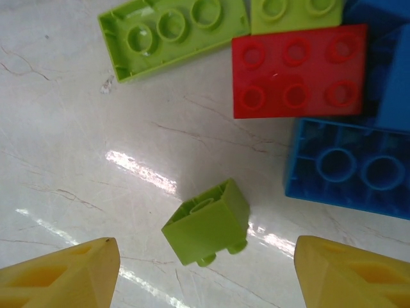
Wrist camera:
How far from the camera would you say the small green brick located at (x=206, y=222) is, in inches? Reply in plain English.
The distance from the camera to the small green brick located at (x=206, y=222) is 4.0 in.
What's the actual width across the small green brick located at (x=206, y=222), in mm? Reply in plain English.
A gripper closing on the small green brick located at (x=206, y=222) needs an opening of about 41 mm.
